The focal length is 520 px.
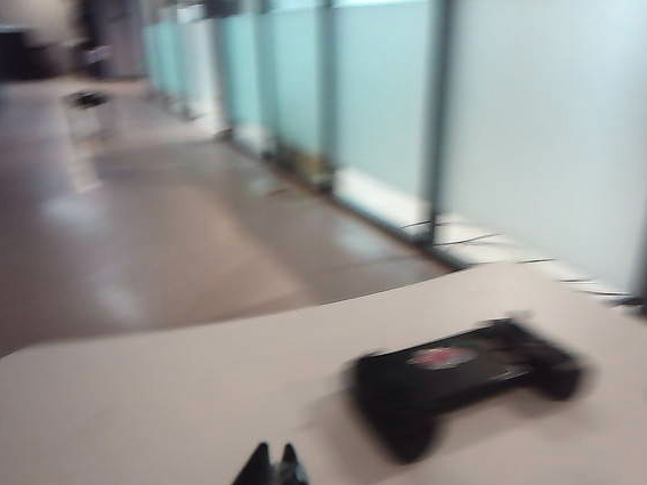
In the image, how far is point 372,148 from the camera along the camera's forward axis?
117.77 inches

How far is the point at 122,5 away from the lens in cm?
689.5

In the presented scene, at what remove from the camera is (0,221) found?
10.165 ft

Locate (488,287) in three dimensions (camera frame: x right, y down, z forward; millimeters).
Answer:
(229, 62, 717)

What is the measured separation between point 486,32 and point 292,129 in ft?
6.879

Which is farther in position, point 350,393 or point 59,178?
point 59,178

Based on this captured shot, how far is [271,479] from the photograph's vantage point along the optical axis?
3.47 inches

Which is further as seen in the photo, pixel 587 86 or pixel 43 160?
pixel 43 160

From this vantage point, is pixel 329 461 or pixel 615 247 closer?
pixel 329 461

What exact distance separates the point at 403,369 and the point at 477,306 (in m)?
0.219

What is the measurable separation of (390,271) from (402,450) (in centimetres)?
211.9

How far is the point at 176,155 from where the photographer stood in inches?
187.55

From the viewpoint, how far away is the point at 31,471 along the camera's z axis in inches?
15.84

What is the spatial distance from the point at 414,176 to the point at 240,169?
2041mm

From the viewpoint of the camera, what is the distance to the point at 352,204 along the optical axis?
3299 mm

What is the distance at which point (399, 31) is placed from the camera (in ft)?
8.382

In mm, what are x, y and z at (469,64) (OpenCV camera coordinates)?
(600, -731, 2155)

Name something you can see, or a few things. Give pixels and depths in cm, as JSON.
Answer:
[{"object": "remote control", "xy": [462, 381], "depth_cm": 47.3}]
